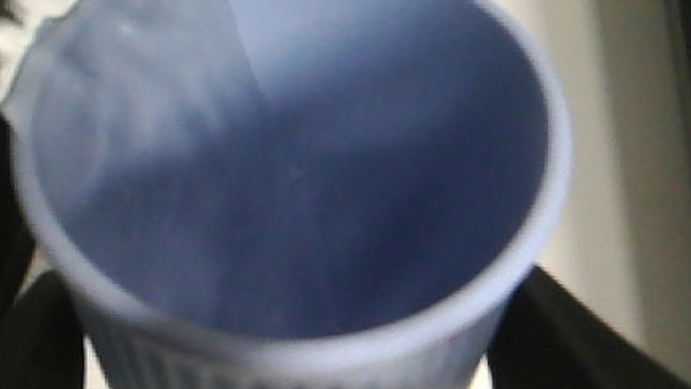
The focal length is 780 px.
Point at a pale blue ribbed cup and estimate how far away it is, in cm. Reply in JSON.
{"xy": [291, 242], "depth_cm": 17.7}
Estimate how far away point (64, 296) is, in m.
0.103
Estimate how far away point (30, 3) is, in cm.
16.4
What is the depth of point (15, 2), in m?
0.166
